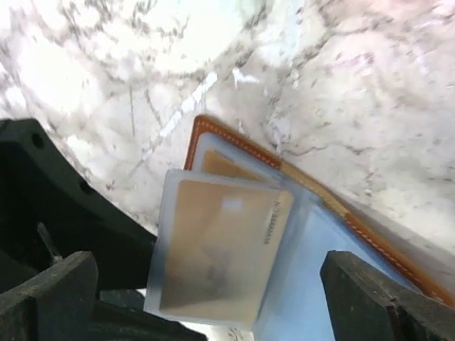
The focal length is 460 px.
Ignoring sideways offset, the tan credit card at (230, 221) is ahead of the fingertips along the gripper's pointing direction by 5.2 cm.
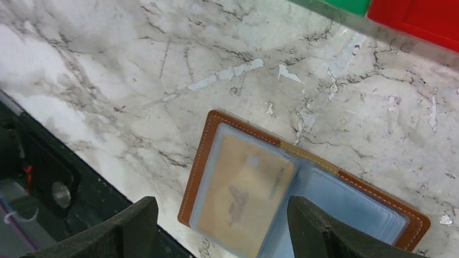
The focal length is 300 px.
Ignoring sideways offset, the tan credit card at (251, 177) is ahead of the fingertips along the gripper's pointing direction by 4.5 cm.
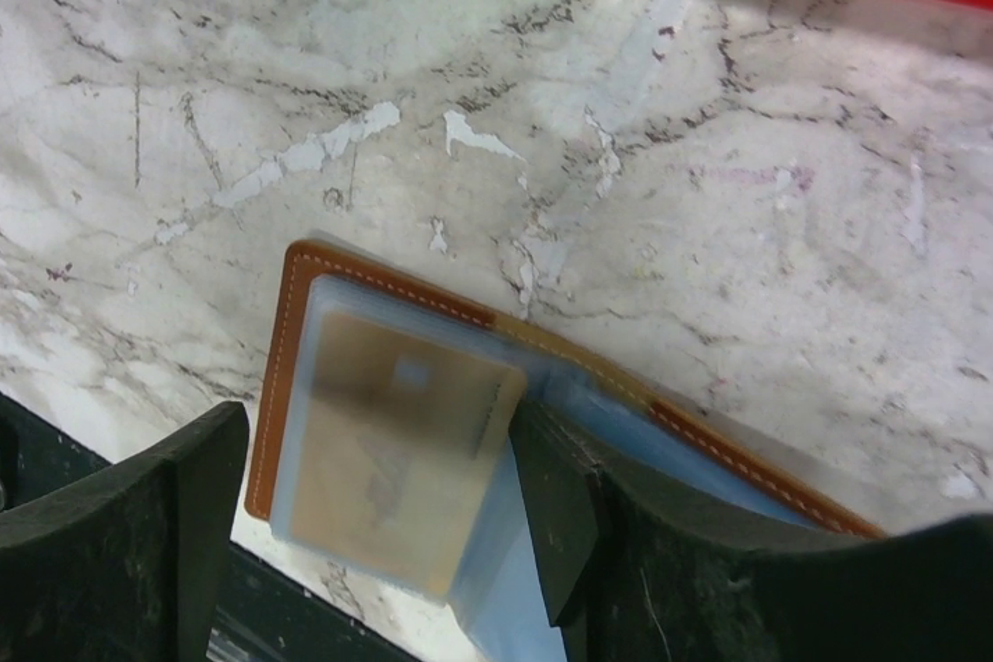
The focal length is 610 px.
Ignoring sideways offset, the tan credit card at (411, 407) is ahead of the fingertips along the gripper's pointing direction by 0.8 cm.
